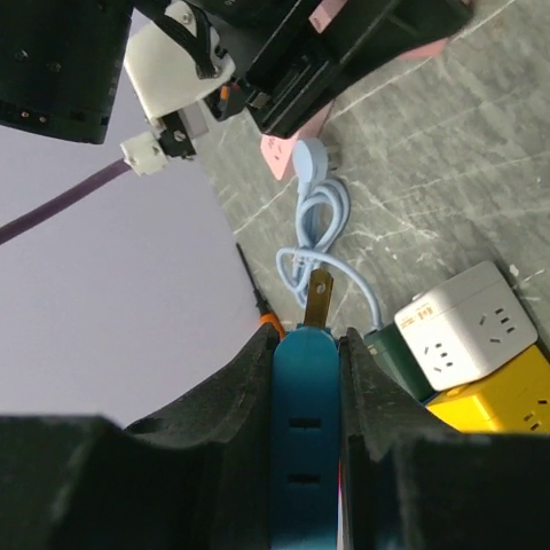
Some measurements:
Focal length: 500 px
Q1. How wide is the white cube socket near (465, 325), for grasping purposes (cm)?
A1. 7.1 centimeters

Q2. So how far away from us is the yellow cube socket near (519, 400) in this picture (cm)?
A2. 27.4 centimeters

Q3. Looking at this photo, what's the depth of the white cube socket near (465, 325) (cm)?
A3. 28.1 centimeters

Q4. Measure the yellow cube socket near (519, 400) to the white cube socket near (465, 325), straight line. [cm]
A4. 5.0 centimeters

